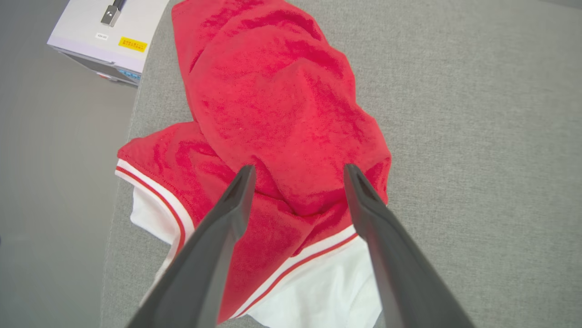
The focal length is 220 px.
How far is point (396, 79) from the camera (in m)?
0.21
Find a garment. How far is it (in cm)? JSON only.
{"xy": [282, 121], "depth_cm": 15.6}
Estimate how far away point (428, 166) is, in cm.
19.5
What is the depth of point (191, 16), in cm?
22.1
